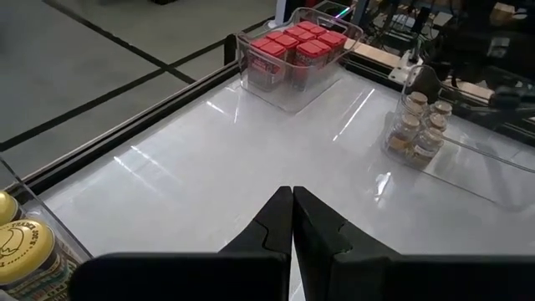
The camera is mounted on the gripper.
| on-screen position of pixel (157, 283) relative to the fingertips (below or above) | below |
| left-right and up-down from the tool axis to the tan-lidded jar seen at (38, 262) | 19.0 cm left, 9.6 cm down |
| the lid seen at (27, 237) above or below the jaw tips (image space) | below |
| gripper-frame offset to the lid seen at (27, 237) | 20.1 cm left, 7.9 cm down, 7.8 cm forward |
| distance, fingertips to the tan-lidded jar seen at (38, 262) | 22.4 cm |
